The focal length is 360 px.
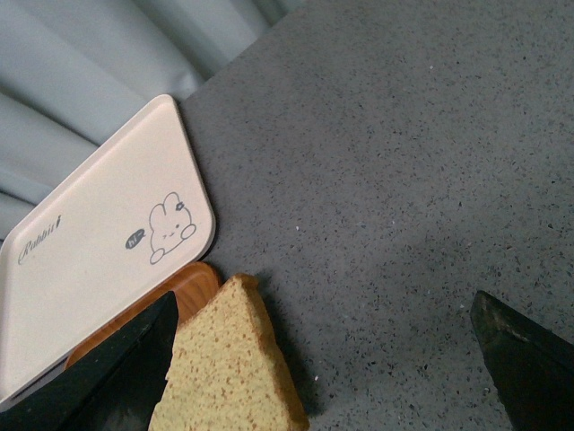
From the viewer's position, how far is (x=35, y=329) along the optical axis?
1.466 ft

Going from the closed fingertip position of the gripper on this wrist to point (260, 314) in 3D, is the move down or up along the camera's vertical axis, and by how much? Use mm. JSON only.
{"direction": "down", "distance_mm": 45}

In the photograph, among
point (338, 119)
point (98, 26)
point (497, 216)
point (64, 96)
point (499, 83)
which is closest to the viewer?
point (497, 216)

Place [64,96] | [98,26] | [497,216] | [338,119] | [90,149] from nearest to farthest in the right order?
[497,216] → [338,119] → [98,26] → [64,96] → [90,149]

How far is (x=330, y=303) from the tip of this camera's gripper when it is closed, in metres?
0.174

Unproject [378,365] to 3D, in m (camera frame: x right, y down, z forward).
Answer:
(0.061, 0.096, 0.236)

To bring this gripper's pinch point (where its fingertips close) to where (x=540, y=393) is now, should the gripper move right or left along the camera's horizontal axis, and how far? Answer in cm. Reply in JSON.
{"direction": "right", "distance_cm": 4.7}

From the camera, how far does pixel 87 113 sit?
0.467 meters

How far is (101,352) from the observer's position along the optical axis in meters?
0.074

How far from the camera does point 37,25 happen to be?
0.366 metres

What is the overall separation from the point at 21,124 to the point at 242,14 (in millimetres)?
302

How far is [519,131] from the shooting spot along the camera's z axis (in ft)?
0.805

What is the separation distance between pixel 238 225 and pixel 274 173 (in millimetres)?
61

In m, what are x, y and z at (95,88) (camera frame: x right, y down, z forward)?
(-0.239, -0.164, 0.442)

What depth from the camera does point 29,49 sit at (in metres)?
0.383

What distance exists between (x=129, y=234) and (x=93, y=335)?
0.116 m

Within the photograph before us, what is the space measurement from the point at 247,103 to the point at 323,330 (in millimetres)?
268

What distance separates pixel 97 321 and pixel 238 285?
0.734 feet

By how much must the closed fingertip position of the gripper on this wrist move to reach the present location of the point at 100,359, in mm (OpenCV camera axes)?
(-46, 6, -29)

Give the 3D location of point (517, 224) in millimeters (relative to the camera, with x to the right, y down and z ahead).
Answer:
(146, 3, 224)

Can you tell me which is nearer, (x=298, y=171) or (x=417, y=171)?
(x=417, y=171)

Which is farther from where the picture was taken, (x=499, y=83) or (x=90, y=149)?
(x=90, y=149)

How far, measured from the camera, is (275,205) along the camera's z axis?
33.0cm

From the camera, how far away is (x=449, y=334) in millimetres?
221

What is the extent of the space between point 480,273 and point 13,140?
53.0 cm

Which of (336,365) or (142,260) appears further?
(142,260)

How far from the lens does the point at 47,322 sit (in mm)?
438
